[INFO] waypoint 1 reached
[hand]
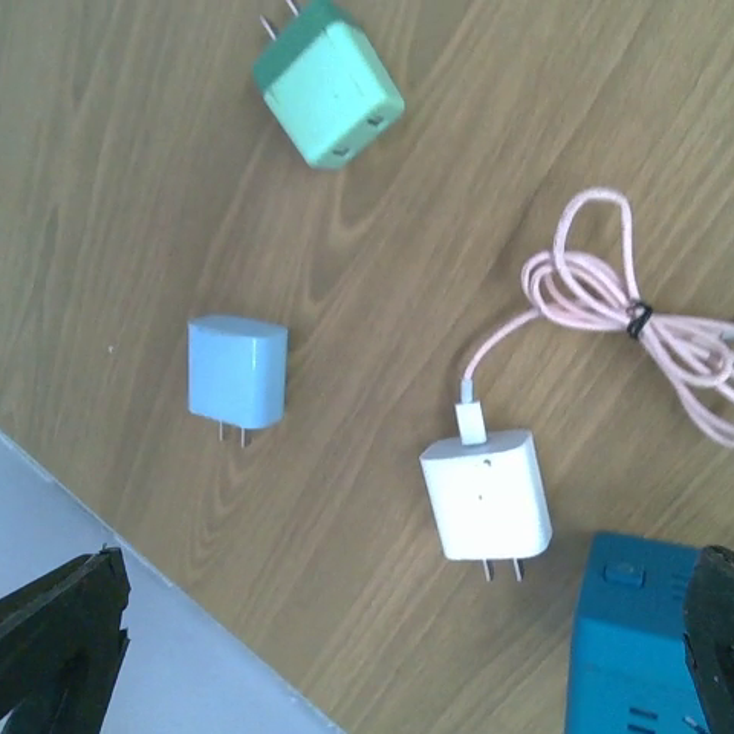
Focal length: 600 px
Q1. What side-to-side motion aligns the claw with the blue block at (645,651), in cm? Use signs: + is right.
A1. 7.2

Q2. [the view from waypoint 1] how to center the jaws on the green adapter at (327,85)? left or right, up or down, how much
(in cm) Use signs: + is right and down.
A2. (-2.6, -7.3)

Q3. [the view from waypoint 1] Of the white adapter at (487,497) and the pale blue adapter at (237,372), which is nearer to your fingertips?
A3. white adapter

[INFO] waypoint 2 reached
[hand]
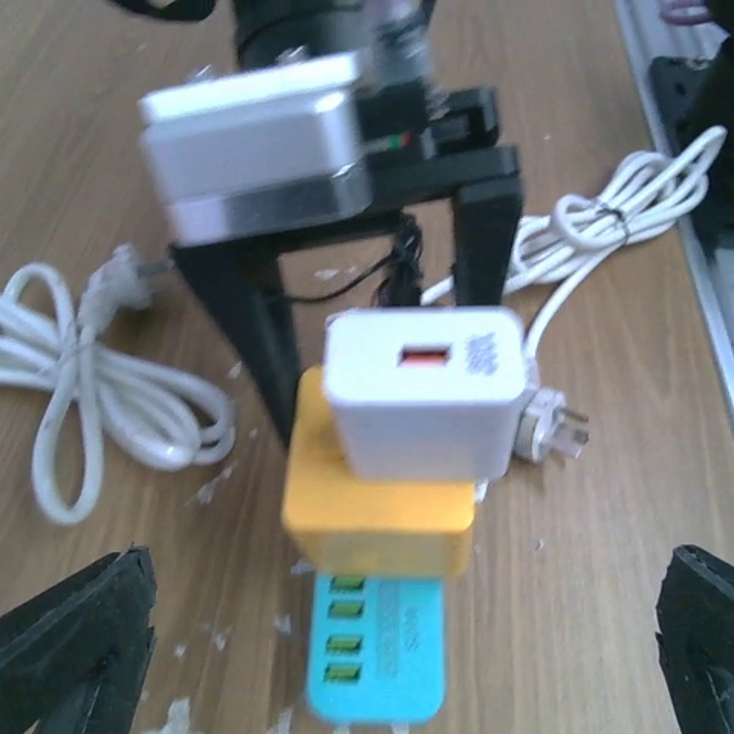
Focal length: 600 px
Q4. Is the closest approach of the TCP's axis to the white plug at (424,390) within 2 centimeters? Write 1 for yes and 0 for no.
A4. 1

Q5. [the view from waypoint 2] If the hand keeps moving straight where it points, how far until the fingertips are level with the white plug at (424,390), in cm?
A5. 5.8

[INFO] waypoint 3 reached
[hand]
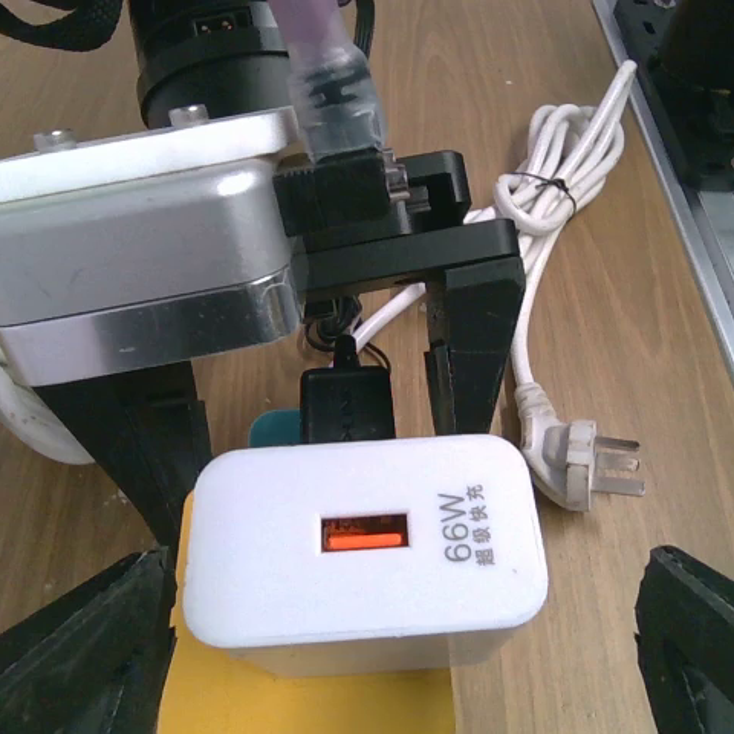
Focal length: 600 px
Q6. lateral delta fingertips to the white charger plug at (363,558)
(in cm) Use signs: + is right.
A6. -0.6

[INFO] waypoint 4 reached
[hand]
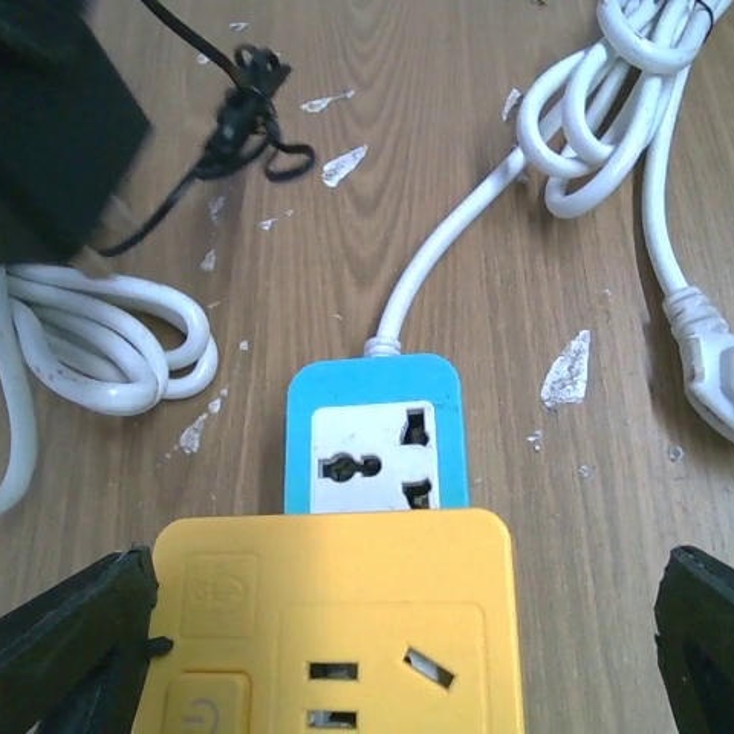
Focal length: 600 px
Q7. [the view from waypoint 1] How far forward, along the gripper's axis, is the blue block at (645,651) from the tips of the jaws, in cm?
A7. 5.2

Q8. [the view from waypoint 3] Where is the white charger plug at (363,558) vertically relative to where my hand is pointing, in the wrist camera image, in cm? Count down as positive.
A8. -1.4

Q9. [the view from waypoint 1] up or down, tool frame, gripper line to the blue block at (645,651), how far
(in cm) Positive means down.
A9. 7.7

